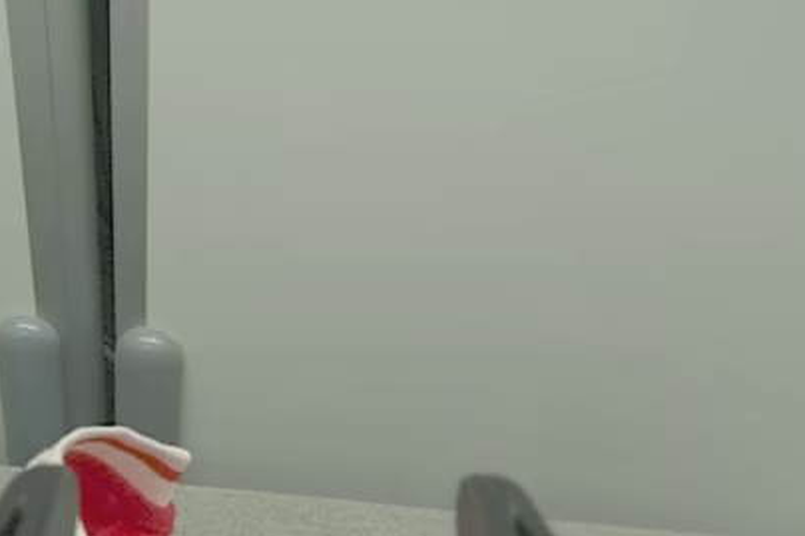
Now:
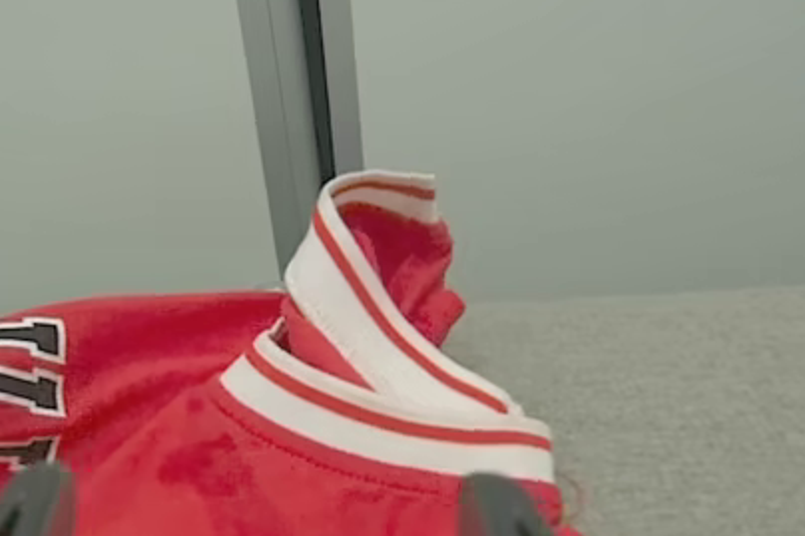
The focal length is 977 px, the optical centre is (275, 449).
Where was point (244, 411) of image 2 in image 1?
out of view
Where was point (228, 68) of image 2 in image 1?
out of view
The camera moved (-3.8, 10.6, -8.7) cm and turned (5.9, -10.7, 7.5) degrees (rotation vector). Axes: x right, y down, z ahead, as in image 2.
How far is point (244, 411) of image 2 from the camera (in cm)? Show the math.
Match in image 1: out of view, so can't triangulate
Depth ≈ 24.4 cm
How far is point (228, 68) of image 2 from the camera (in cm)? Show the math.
Match in image 1: out of view, so can't triangulate
Depth ≈ 58.9 cm
